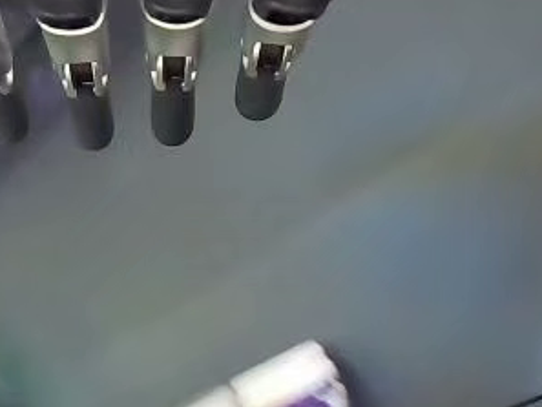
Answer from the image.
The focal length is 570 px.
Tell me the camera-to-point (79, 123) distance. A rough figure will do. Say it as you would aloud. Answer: Seven inches
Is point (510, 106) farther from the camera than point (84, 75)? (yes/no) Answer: Yes
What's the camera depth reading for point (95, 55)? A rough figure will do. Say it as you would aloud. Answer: Six inches
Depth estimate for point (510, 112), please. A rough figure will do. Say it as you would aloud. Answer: Twelve inches
